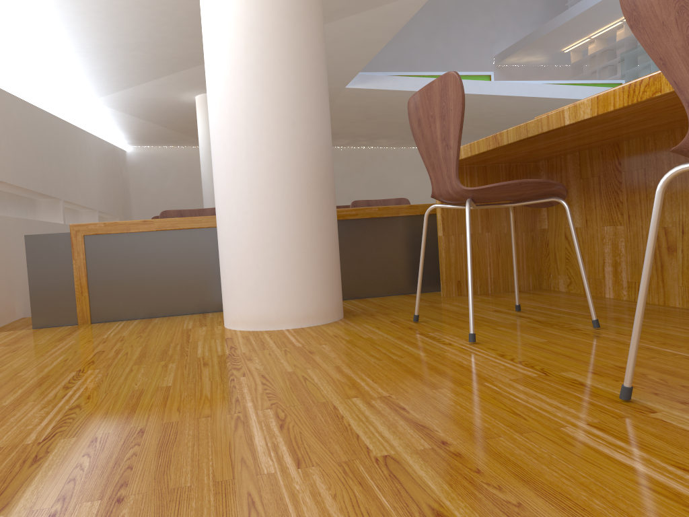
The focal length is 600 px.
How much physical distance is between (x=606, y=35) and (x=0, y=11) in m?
11.6

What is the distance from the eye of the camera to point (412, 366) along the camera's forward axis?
130cm

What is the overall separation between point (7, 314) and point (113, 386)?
3624mm

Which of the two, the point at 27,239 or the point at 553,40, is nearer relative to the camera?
the point at 27,239

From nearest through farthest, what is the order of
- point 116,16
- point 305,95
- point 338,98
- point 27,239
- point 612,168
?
point 305,95
point 612,168
point 27,239
point 116,16
point 338,98

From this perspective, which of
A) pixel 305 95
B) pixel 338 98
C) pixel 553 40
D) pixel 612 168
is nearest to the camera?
pixel 305 95

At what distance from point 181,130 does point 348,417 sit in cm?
1094

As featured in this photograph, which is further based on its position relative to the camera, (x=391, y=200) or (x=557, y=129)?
(x=391, y=200)

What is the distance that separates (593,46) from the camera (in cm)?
1295

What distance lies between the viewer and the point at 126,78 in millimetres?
7775

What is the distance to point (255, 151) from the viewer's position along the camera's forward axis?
192 centimetres

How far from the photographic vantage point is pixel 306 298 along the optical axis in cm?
196

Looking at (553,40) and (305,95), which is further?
(553,40)

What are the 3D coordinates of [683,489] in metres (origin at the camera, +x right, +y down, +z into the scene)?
(0.37, 0.25, 0.65)

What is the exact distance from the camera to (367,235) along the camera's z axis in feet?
8.86

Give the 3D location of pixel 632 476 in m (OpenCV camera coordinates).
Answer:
(0.33, 0.25, 0.68)

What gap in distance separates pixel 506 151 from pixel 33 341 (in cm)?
177

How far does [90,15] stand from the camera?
5.61 m

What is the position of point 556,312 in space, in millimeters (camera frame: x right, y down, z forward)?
(683, 174, 1920)

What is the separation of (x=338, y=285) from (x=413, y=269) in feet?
2.48

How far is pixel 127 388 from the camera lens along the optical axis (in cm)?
127

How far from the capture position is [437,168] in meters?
1.71

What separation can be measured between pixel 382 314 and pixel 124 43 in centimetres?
560
